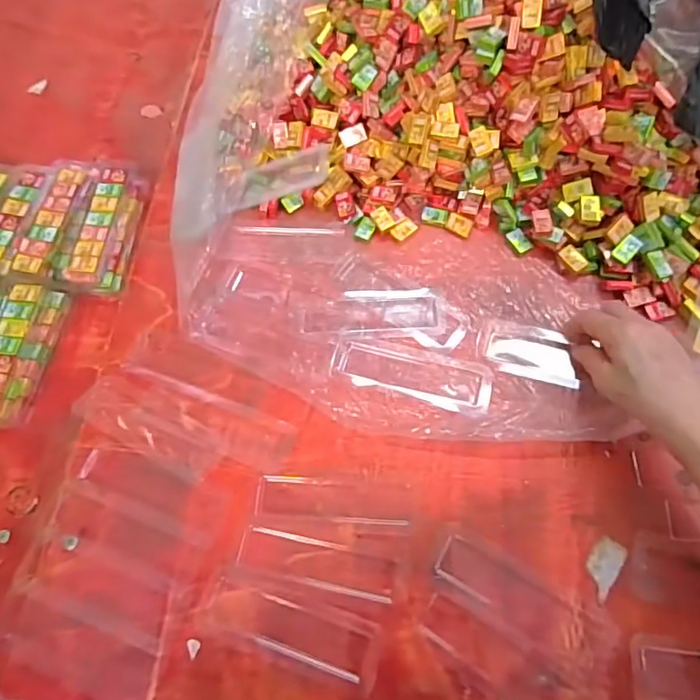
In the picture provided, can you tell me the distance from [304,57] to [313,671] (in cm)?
55.5

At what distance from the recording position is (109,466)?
0.46 meters

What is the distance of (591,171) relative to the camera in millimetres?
465

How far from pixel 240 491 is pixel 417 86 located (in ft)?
1.31

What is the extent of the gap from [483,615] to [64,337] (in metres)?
0.44

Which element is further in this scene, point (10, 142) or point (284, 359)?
point (10, 142)

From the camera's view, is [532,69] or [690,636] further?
[532,69]

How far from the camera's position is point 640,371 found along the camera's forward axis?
1.210ft

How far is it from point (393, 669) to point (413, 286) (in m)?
0.31

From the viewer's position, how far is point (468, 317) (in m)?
0.48

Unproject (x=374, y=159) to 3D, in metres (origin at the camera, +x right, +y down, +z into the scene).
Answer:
(0.025, -0.190, 0.513)

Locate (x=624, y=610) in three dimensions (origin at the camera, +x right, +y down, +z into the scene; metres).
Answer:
(0.203, 0.191, 0.391)

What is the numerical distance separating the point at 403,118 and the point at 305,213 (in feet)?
0.45

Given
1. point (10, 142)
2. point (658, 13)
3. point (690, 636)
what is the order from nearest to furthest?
point (690, 636)
point (658, 13)
point (10, 142)

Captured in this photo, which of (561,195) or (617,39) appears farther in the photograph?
(561,195)

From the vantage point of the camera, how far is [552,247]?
48.8 centimetres

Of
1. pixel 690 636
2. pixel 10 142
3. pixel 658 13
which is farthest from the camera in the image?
pixel 10 142

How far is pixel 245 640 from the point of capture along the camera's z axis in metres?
0.41

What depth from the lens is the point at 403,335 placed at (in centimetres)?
48.3

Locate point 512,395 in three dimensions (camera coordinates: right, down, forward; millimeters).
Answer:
(141, 39, 452)

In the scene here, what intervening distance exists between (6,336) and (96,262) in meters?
0.10

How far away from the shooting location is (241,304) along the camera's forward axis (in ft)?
1.66

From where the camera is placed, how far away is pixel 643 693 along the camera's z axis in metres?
0.38
